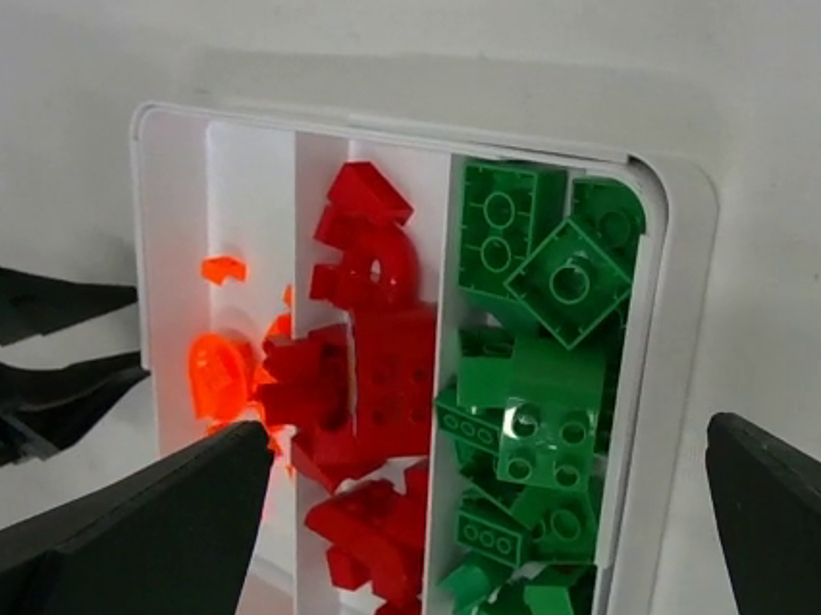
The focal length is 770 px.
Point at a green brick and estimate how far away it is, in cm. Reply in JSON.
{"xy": [571, 282], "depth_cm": 25.4}
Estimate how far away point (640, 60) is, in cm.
26.8
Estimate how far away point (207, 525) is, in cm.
12.0
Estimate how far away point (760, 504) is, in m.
0.117
